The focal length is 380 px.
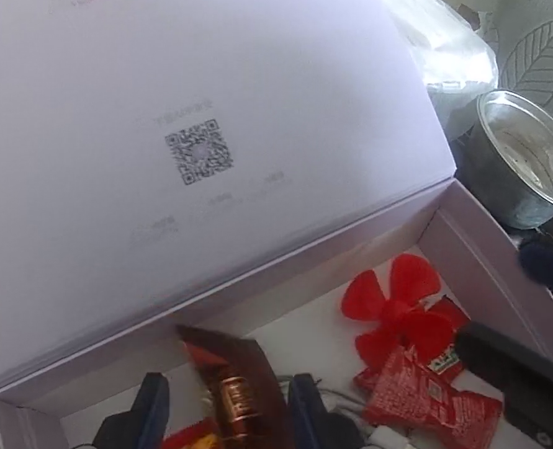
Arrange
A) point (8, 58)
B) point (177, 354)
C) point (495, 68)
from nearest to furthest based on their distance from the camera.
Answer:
1. point (8, 58)
2. point (177, 354)
3. point (495, 68)

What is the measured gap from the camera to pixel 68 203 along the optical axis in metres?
0.112

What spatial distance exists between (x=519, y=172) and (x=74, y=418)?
264mm

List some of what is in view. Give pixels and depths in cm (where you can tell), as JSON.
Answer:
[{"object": "shiny brown snack packet", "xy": [243, 415], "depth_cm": 11.3}, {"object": "thin white cable", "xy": [392, 443]}]

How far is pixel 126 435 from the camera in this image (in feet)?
0.248

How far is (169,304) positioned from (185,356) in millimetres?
48

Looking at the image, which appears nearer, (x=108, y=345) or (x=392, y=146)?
(x=108, y=345)

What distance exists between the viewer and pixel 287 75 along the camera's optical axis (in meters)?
0.139

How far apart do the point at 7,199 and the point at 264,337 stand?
127 mm

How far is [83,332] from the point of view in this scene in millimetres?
113

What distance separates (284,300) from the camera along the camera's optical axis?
0.167 m

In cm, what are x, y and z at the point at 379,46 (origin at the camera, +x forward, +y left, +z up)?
(15.5, -4.8, 8.1)

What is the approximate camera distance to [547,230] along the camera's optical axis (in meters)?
0.232

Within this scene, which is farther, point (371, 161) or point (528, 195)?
point (528, 195)

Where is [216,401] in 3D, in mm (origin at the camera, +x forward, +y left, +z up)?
(112, 18, -57)

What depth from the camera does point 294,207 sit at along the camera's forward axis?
0.138 metres

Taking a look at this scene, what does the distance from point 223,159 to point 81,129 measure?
0.050 m

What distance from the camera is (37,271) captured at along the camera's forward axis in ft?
0.354
